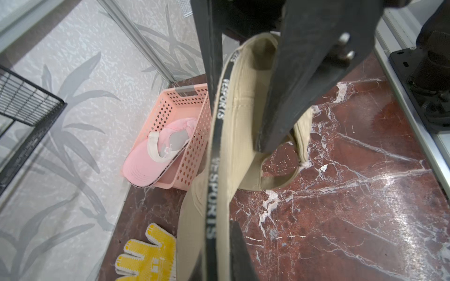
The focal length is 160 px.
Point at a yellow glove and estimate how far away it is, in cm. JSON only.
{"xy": [150, 261], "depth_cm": 35.7}
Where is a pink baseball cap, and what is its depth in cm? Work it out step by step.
Position in the image: (152, 156)
Edge pixels: (130, 182), (184, 118)
Size in pixels = sqrt((184 - 130)^2 + (182 - 118)^2) = 84 px
Physical size ≈ 24.1 cm
Distance from the camera = focal length * physical size / size in pixels = 160 * 24.1 / 84 = 45.9 cm
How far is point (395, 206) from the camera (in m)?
0.252
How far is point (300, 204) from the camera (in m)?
0.305
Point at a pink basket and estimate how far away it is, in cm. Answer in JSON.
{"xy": [183, 101], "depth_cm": 56.5}
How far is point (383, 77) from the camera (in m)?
0.352
